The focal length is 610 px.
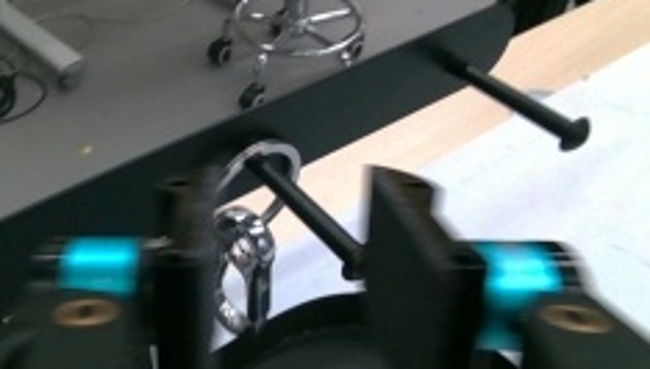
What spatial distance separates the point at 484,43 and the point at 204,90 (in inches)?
54.13

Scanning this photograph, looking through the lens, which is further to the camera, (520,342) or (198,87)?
(198,87)

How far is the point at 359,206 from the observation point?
0.388m

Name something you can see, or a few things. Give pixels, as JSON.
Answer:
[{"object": "silver carabiner ring", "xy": [248, 234]}, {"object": "black peg", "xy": [312, 220]}]

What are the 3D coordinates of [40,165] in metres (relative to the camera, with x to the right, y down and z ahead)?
(-0.630, -0.043, 1.260)

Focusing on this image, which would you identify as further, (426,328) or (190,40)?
(190,40)

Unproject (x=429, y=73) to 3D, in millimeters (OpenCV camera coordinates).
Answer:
(27, -30, 170)

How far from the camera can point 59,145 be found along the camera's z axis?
51.43 inches

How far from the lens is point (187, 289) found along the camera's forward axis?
0.073 metres

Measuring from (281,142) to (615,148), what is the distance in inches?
14.64

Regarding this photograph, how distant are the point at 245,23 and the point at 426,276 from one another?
1635 mm

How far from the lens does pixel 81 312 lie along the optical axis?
6.5 centimetres

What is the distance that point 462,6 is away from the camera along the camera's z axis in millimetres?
1948

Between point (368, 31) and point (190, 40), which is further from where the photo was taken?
point (368, 31)

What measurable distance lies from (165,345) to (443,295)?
0.036m

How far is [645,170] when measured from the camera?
1.434 feet

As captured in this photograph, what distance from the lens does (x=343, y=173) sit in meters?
0.428

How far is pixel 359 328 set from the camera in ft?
1.043
